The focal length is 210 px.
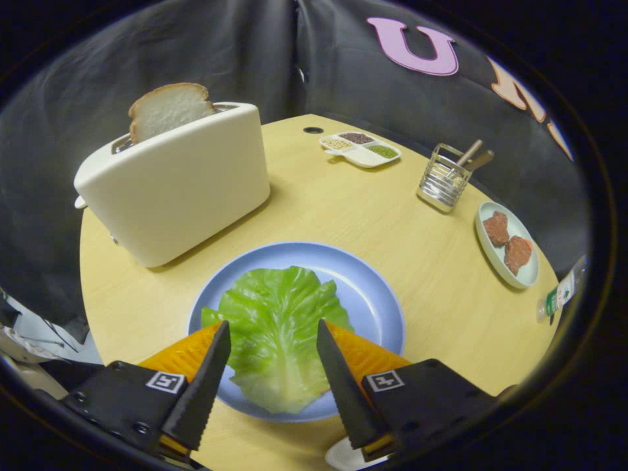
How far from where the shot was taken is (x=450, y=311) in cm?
21.6

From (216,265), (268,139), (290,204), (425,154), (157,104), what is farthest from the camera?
(425,154)

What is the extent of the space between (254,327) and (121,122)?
714 mm

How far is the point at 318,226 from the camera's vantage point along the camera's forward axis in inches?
11.77

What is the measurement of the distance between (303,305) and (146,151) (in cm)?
21.0

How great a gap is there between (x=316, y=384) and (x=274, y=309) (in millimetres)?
88

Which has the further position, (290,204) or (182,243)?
(290,204)

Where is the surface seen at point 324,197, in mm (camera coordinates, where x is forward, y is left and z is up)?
(340, -17, 69)

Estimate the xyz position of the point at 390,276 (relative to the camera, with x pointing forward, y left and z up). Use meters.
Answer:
(0.252, -0.097, -0.057)

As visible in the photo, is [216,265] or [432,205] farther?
[432,205]

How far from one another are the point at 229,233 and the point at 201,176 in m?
0.108

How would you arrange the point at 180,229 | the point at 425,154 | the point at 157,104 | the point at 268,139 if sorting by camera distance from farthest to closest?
1. the point at 425,154
2. the point at 268,139
3. the point at 180,229
4. the point at 157,104

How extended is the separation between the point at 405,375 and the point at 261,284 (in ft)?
0.512

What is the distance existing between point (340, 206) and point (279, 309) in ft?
0.690

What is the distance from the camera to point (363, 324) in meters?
0.193

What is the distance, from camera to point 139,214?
0.510 feet

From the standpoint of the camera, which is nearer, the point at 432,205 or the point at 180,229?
the point at 180,229

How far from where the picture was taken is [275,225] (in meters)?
0.294

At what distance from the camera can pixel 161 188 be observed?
0.160 metres

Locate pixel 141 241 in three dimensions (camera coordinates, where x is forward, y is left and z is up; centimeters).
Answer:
(17.5, 18.2, -0.6)

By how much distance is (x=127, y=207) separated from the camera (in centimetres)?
14.1

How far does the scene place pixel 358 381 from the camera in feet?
0.236

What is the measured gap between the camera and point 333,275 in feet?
0.735
